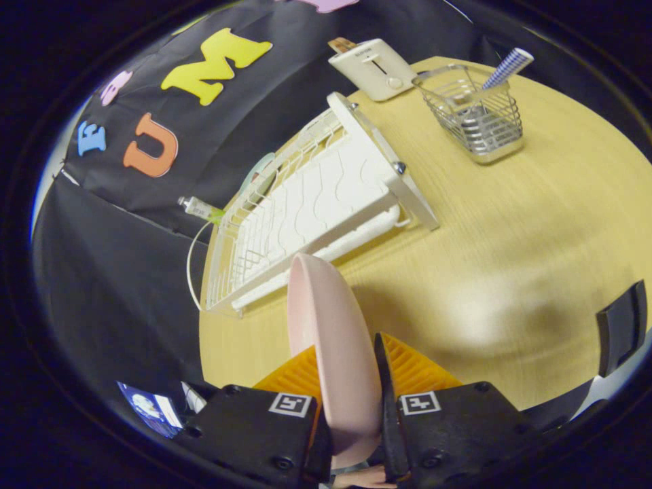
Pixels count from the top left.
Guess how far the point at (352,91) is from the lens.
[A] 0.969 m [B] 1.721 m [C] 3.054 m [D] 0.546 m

D

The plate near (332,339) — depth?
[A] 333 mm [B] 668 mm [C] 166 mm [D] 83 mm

D

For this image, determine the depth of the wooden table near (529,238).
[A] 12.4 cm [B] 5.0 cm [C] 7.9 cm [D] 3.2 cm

A

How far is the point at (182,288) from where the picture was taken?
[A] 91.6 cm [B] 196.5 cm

A

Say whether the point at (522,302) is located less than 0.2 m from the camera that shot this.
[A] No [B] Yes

B

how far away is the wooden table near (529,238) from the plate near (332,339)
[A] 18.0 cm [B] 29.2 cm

A

